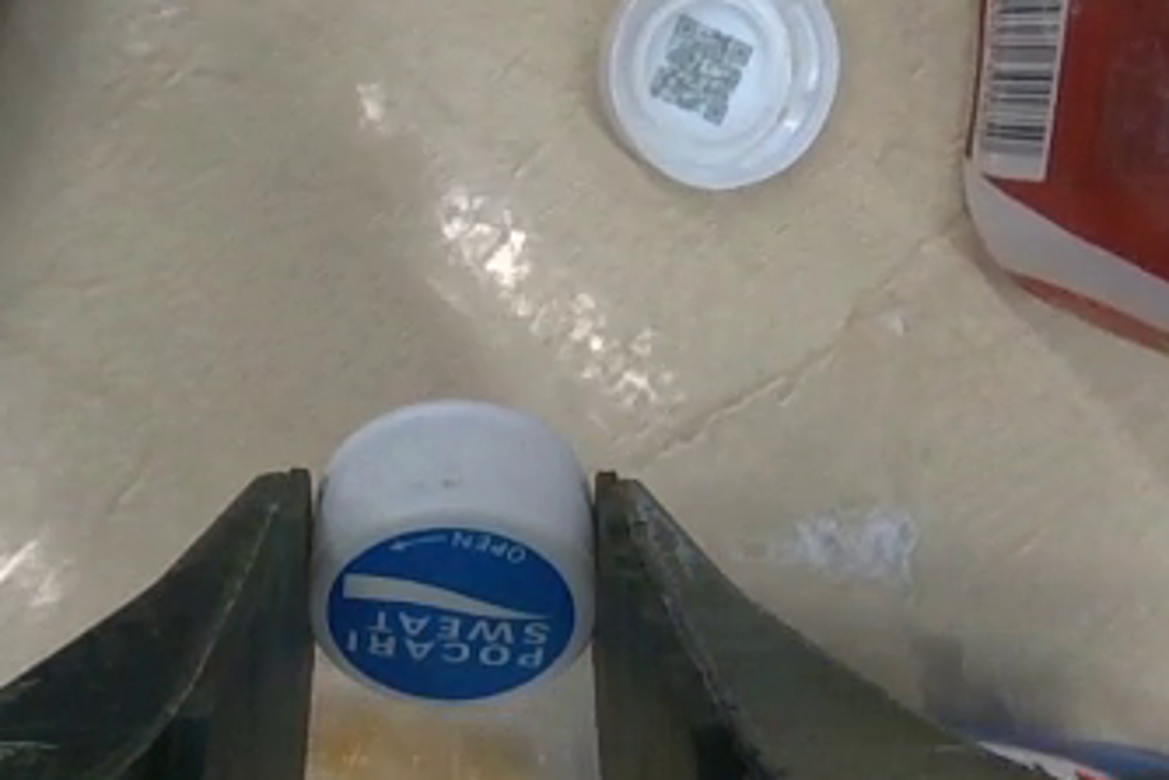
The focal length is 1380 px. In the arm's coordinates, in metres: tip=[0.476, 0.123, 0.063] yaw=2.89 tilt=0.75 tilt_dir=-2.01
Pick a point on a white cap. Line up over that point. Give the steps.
White cap: pixel (726, 40)
Spot straight below the gripper: (455, 508)
Offset right in the picture ≈ 0.040 m
Offset up in the picture ≈ 0.053 m
Picture right, in the arm's axes = (cos(yaw), sin(yaw)) = (cos(2.89), sin(2.89)) = (-0.969, 0.249)
Picture up, in the arm's axes = (-sin(yaw), cos(yaw)) = (-0.249, -0.969)
Move = offset right × picture right + offset up × picture up = 0.040 × (-0.969, 0.249) + 0.053 × (-0.249, -0.969) = (-0.052, -0.041) m
New position = tip + move = (0.476, 0.123) + (-0.052, -0.041) = (0.424, 0.082) m
Distance to move = √((-0.052)² + (-0.041)²) = 0.066 m
Lined up before moving (within 0.02 m)? 0.066 ≥ 0.02, so no
